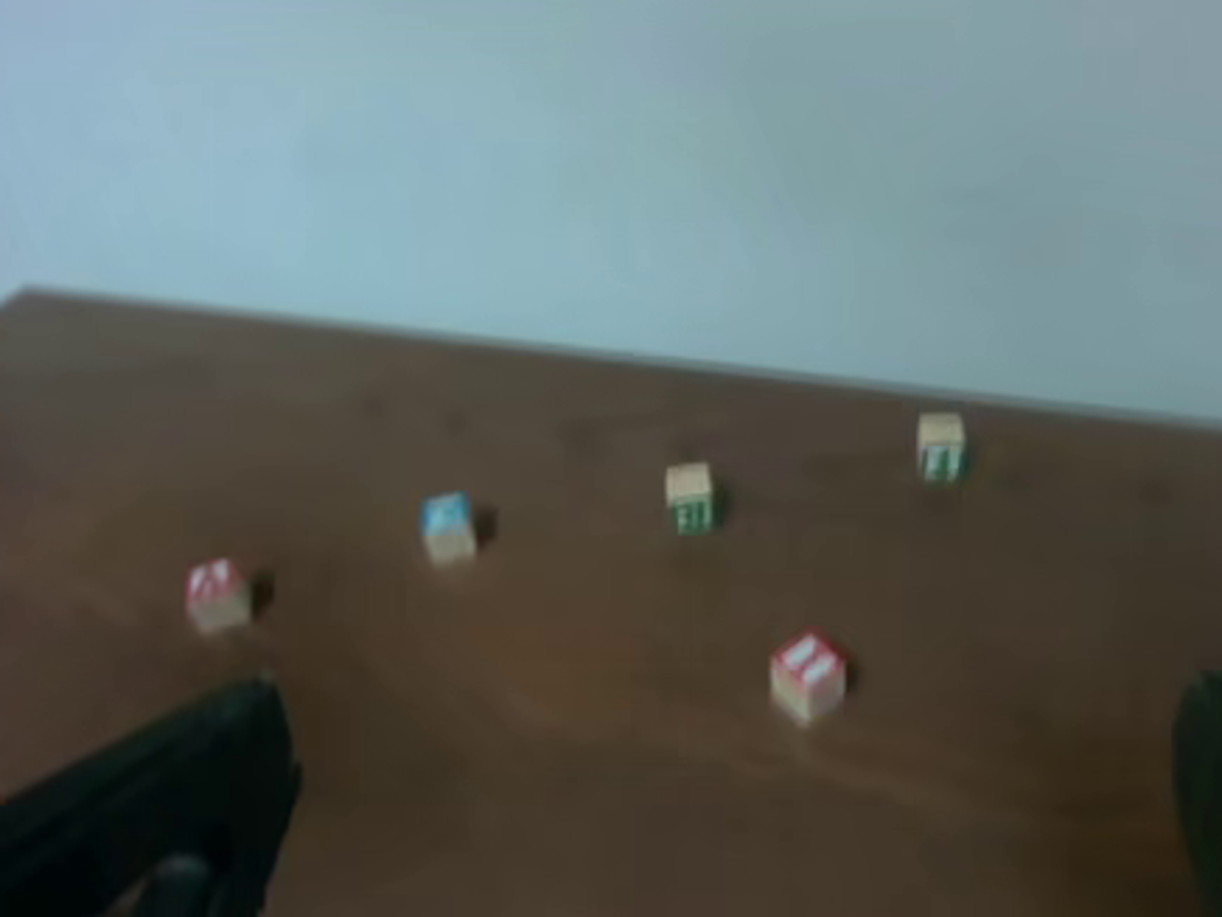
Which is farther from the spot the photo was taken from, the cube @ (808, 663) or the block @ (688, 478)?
block
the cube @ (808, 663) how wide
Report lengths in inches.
1.7
